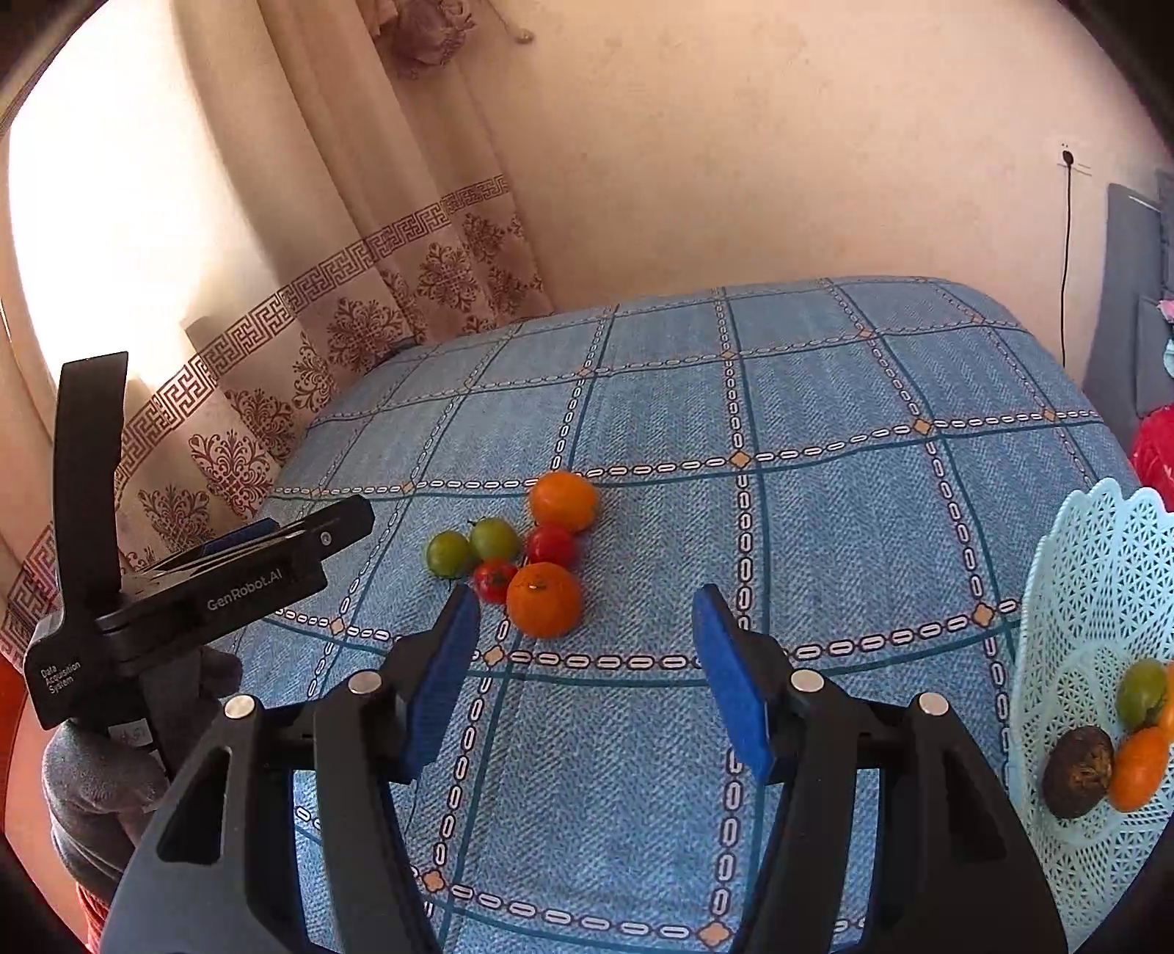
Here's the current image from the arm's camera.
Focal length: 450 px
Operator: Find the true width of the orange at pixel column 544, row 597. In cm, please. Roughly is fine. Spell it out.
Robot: Four centimetres
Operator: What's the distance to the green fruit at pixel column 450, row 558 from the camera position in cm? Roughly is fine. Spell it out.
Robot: Twenty-six centimetres
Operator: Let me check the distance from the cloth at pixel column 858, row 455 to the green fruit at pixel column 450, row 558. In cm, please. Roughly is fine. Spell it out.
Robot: Twenty-five centimetres
